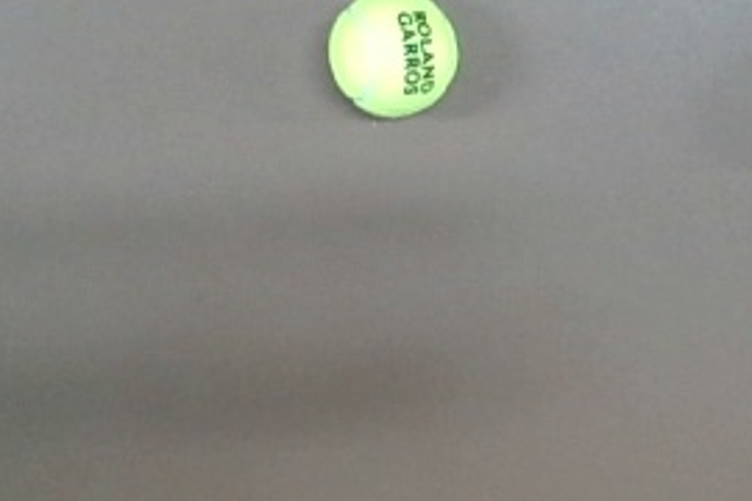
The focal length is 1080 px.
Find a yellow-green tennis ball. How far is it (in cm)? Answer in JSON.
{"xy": [391, 48], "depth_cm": 56.3}
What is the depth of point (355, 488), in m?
0.67
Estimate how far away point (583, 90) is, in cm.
62.0
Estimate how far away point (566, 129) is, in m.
0.62
